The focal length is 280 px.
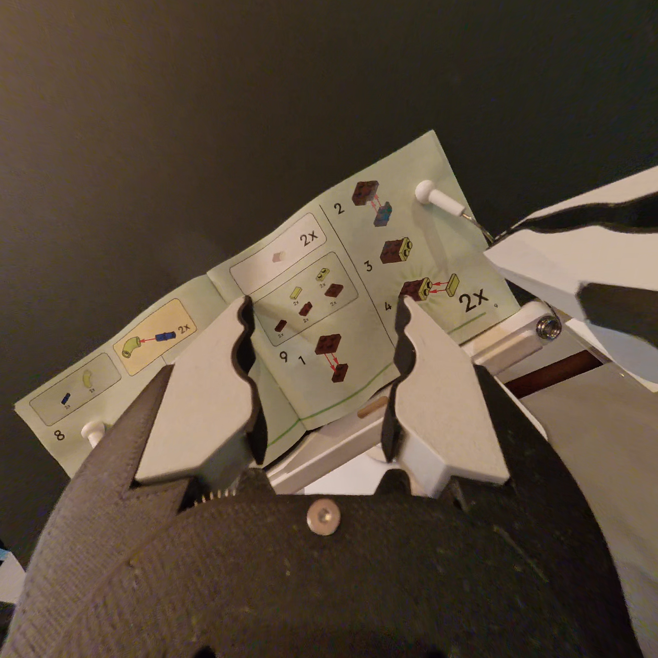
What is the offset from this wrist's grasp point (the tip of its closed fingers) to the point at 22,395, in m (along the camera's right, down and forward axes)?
(-0.175, 0.052, 0.005)

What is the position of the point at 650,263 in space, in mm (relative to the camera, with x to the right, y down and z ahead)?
(76, -15, 65)

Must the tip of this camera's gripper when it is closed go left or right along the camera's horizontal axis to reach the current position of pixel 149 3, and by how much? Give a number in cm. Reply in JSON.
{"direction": "left", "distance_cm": 8.1}

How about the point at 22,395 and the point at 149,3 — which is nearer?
the point at 149,3

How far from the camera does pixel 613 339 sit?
97 mm

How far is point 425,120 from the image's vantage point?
5.20 inches

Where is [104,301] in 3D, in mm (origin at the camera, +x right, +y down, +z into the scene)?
(-121, -15, 148)

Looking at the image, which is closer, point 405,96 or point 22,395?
point 405,96

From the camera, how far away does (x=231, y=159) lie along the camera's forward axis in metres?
0.136

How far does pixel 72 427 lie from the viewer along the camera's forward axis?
16.0 cm

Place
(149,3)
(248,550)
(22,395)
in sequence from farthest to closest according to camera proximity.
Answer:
(22,395), (149,3), (248,550)

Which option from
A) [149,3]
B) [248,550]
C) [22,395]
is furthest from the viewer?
[22,395]

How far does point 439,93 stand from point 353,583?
0.593ft

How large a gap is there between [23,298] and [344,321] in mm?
174

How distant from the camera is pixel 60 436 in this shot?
0.161m

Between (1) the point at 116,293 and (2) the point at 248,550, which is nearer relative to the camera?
(2) the point at 248,550

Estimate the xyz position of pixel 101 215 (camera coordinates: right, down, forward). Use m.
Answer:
(-0.116, -0.058, 0.141)

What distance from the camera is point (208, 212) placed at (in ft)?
0.459

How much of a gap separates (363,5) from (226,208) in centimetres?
10.9

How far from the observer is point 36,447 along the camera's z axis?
0.532 ft

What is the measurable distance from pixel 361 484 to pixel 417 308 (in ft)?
0.700

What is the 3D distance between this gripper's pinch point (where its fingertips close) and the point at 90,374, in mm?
139

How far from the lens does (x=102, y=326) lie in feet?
0.493

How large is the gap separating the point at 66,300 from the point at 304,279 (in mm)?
129

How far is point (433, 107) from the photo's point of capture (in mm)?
131

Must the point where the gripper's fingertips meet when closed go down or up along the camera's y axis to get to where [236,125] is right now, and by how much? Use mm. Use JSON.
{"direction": "up", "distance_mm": 84}

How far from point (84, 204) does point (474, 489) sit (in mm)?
200
